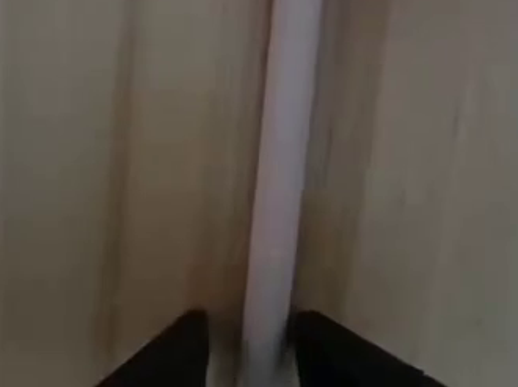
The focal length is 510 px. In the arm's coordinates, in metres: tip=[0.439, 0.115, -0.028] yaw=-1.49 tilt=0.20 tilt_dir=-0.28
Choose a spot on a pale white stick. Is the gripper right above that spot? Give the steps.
Pale white stick: pixel (275, 169)
Where the gripper would land: (259, 338)
Offset right in the picture ≈ -0.001 m
Offset up in the picture ≈ 0.036 m
Picture right, in the arm's axes = (cos(yaw), sin(yaw)) = (cos(-1.49), sin(-1.49)) = (0.081, -0.997)
Picture up, in the arm's axes = (-sin(yaw), cos(yaw)) = (0.997, 0.081)
Move = offset right × picture right + offset up × picture up = -0.001 × (0.081, -0.997) + 0.036 × (0.997, 0.081) = (0.036, 0.004) m
Goal = tip + move = (0.439, 0.115) + (0.036, 0.004) = (0.475, 0.119) m
Length of the move = √(0.036² + 0.004²) = 0.036 m
Lined up (within 0.02 m)? 0.036 ≥ 0.02, so no
